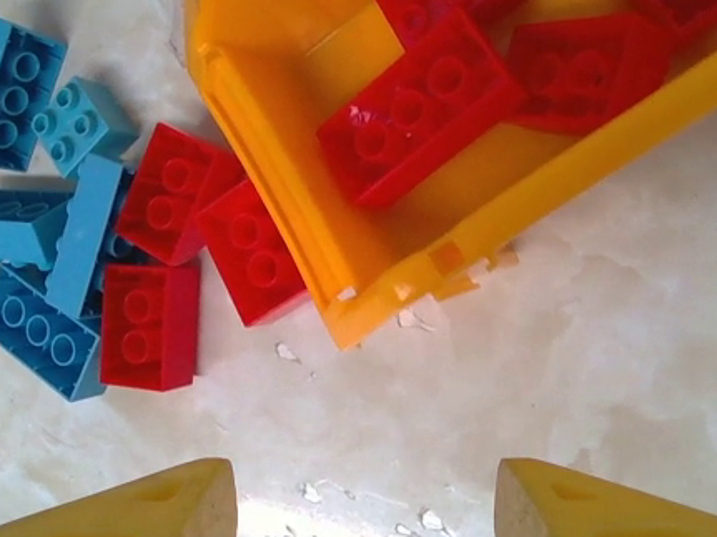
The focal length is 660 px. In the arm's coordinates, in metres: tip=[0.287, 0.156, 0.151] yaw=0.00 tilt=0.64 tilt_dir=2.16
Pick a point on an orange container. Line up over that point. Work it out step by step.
Orange container: at (278, 54)
Spot straight below the gripper: (520, 372)
Offset right in the picture ≈ -0.082 m
Offset up in the picture ≈ 0.116 m
Picture right, in the arm's axes = (cos(yaw), sin(yaw)) = (cos(0.00), sin(0.00)) = (1.000, 0.000)
Picture up, in the arm's axes = (-sin(yaw), cos(yaw)) = (0.000, 1.000)
Move = offset right × picture right + offset up × picture up = -0.082 × (1.000, 0.000) + 0.116 × (0.000, 1.000) = (-0.082, 0.116) m
Goal = tip + move = (0.287, 0.156) + (-0.082, 0.116) = (0.205, 0.272) m
Length of the move = √((-0.082)² + 0.116²) = 0.142 m
Lined up before moving (within 0.02 m)? 0.142 ≥ 0.02, so no
